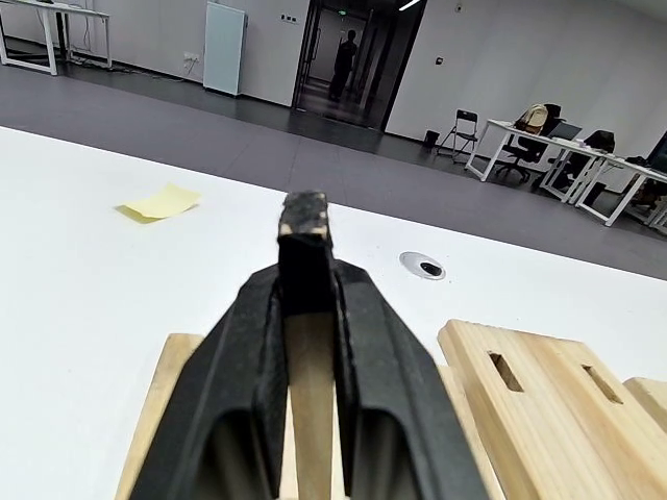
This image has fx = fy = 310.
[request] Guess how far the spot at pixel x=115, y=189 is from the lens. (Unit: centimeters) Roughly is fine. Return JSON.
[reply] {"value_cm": 41}
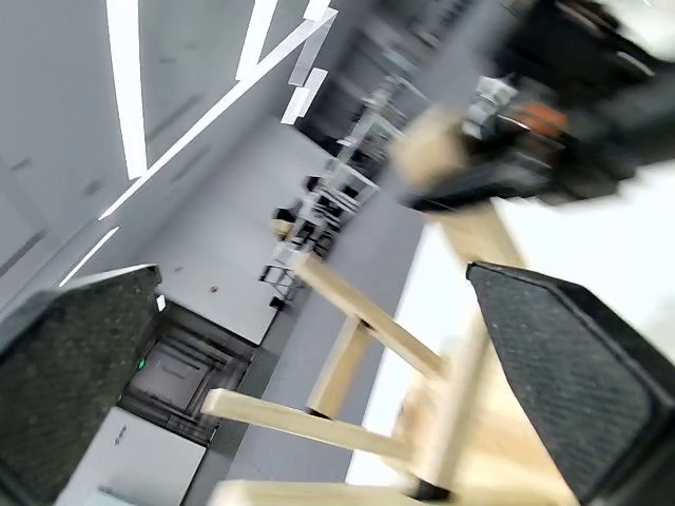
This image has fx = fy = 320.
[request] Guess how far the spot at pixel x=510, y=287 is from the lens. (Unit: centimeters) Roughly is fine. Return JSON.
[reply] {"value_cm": 7}
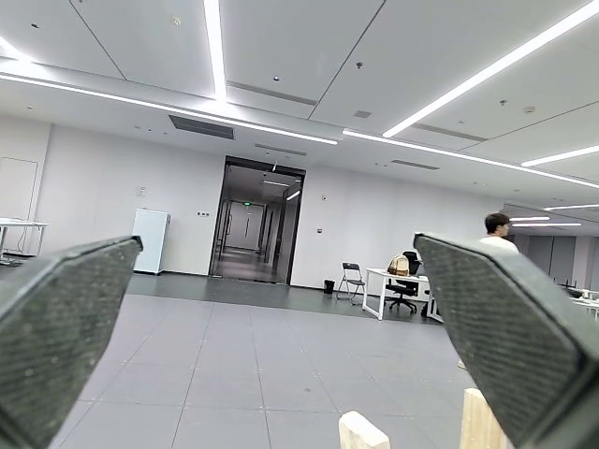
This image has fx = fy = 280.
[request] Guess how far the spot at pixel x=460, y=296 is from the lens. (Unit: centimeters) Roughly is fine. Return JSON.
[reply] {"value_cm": 7}
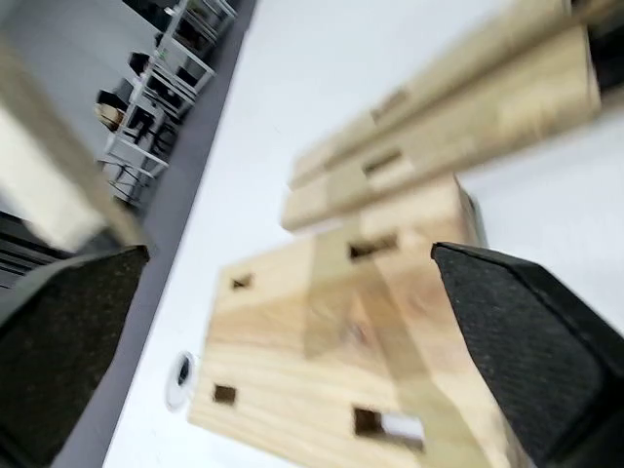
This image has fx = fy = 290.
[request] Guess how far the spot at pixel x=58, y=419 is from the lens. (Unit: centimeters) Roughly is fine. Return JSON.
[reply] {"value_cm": 6}
